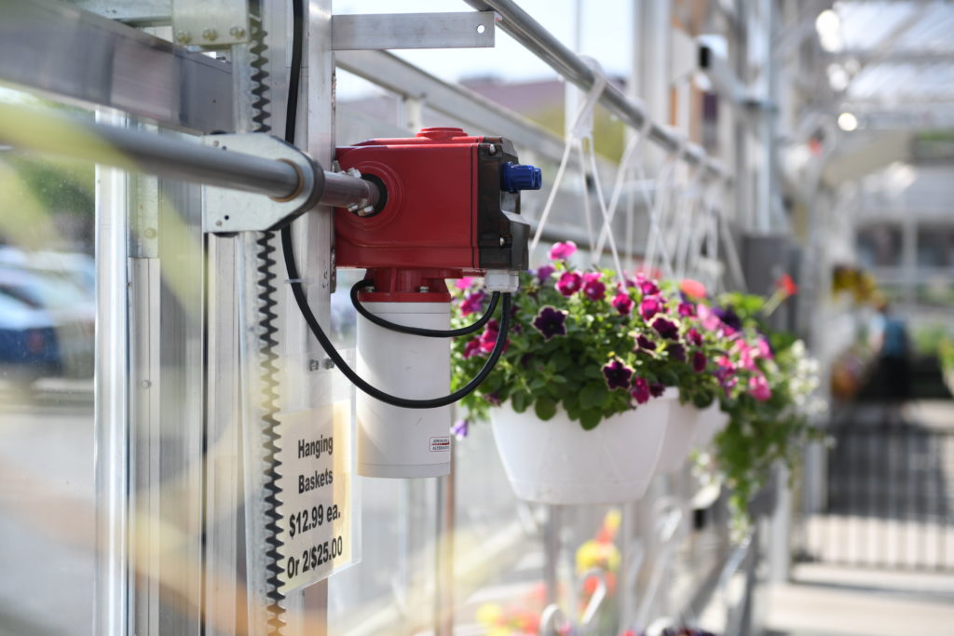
- i wonder if the white cylindrical gear housing at pixel 410,381 is wider than 0.2 m
Answer yes or no.
- No
- Tell me which of the white cylindrical gear housing at pixel 410,381 and the white plastic planter pot at pixel 580,454 is more distant from the lens.
- The white plastic planter pot
- Along the viewing direction, how far away is the black electrical cable at pixel 418,330?
- 1.97 m
- What length does the red motor housing at pixel 434,211 have?
- 0.25 m
- How much length does the white cylindrical gear housing at pixel 410,381 have?
- 0.21 m
